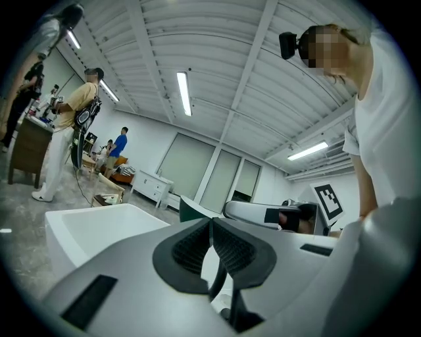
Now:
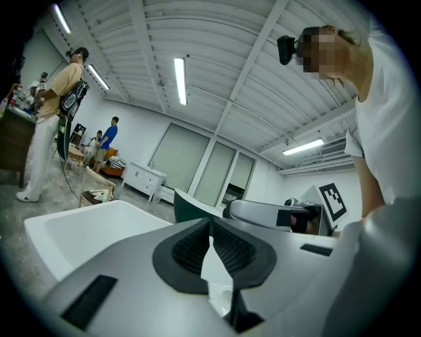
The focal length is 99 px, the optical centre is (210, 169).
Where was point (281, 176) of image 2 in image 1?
[288, 181]
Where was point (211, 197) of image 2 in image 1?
[217, 204]
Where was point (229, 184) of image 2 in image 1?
[235, 191]
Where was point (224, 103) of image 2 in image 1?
[227, 112]
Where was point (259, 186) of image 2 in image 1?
[266, 193]
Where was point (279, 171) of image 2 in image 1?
[286, 177]
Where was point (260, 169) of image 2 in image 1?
[267, 175]
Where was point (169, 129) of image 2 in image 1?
[176, 138]
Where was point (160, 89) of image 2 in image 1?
[166, 101]
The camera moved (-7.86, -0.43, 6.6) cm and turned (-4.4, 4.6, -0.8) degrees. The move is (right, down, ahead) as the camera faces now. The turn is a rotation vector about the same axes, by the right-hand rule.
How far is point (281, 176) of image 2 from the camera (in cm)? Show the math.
Same point in image 1: (288, 181)
Lens distortion: too large to triangulate
Depth by eye: about 359.7 cm
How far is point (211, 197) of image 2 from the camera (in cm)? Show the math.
Same point in image 1: (217, 204)
Lens distortion: small
With the camera's turn undone = (217, 204) rotated by (4.4, -4.6, 0.8) degrees = (209, 196)
Shift in x = 209 - 211 = -2 px, too small to triangulate
Depth by eye: about 321.3 cm
